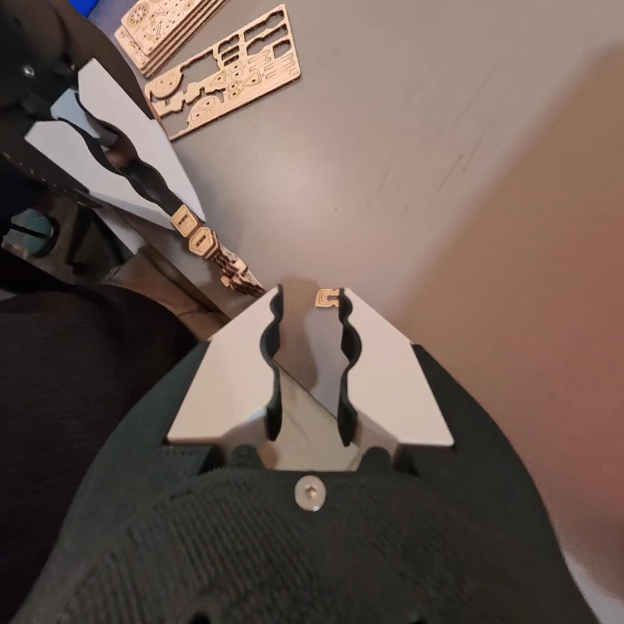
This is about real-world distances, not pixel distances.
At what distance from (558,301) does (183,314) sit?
1.045 ft

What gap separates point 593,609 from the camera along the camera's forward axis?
114mm

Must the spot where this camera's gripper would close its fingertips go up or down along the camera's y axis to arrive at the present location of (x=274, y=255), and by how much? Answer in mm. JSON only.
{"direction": "up", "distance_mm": 28}

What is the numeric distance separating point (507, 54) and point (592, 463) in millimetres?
248

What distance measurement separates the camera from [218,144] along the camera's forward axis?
0.782 feet

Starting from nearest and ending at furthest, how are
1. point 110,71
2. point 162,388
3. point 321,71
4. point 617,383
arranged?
point 162,388 < point 617,383 < point 110,71 < point 321,71

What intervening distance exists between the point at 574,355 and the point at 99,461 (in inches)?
7.75

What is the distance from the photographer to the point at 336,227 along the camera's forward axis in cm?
18.8

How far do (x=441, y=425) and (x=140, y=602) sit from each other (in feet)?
0.215

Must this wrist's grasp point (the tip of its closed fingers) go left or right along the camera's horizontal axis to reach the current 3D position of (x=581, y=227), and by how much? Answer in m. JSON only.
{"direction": "right", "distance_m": 0.148}

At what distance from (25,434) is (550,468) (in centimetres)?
30.6

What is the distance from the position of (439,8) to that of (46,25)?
258mm

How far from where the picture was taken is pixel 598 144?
149 millimetres

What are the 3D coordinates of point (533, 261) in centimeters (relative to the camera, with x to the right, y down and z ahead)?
(12.5, -2.8, 14.7)

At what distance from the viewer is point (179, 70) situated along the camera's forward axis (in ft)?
0.889

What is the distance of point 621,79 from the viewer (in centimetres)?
15.1

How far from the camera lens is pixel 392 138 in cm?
18.8

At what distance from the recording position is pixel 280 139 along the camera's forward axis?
219mm

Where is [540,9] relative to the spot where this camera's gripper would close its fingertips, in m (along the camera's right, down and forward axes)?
(0.151, -0.186, 0.021)

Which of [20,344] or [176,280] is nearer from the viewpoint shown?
[20,344]

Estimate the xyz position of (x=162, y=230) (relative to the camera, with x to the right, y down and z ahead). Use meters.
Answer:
(-0.136, -0.074, 0.237)

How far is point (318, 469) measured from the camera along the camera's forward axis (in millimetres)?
169

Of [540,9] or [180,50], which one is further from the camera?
[180,50]

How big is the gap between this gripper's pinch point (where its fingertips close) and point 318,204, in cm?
7.9

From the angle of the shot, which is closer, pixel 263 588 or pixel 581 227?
pixel 263 588

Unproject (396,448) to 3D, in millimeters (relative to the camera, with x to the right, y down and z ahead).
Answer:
(20, 33, 63)

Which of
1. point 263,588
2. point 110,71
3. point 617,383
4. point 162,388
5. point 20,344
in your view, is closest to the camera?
point 263,588
